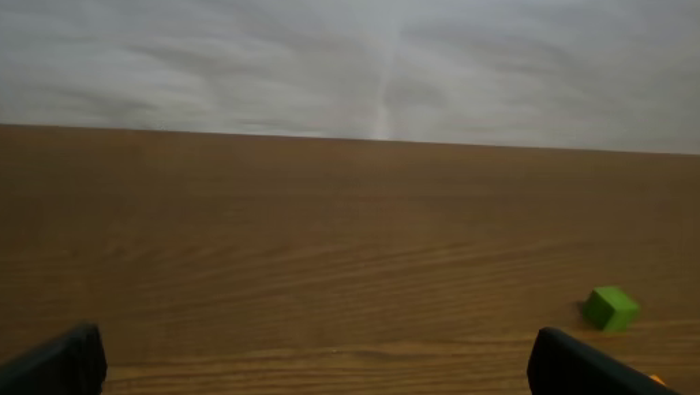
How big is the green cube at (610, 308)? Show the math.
Physical size ≈ 3.8 cm
Endpoints: (596, 327), (622, 292)
Size in the image = √((622 − 596)² + (327 − 292)²) = 44 px
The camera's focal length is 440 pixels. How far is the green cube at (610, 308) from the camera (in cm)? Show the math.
Distance from the camera = focal length × physical size / size in the image = 440 × 3.8 / 44 = 38.0 cm
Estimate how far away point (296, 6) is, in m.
0.575
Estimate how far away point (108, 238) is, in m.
0.400
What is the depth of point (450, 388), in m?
0.304
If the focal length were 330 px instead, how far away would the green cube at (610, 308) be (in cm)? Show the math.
Distance from the camera = focal length × physical size / size in the image = 330 × 3.8 / 44 = 28.5 cm
